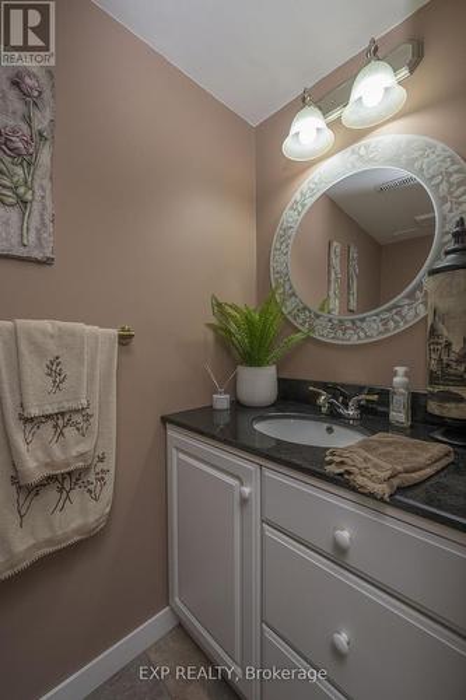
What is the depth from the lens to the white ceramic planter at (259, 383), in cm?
124.4
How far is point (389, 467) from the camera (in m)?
0.62
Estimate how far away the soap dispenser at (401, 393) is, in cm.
92.0
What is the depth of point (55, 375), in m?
0.78
